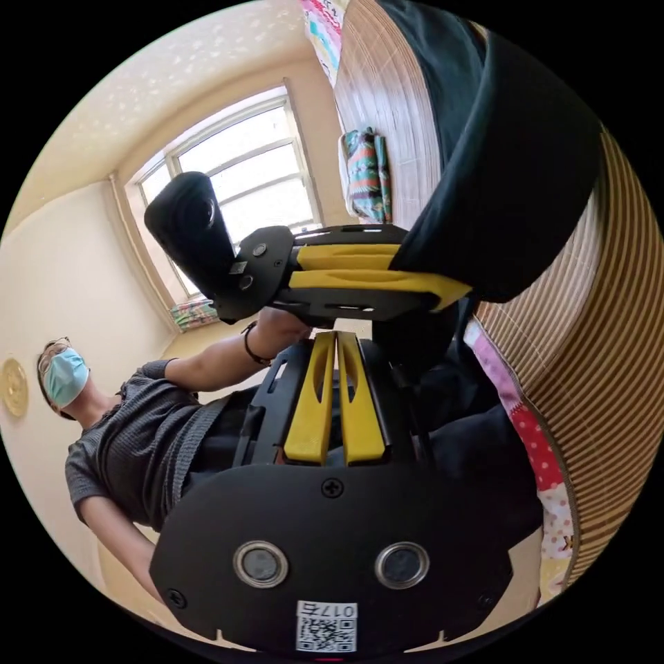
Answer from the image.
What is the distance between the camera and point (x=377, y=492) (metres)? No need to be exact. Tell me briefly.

0.04 metres from the camera.

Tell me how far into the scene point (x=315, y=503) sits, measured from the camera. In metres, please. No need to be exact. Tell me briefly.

0.04 metres or so.

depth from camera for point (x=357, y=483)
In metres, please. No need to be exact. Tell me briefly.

Estimated at 0.05 metres.

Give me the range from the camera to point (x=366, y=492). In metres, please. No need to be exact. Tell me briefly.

0.04 metres from the camera.

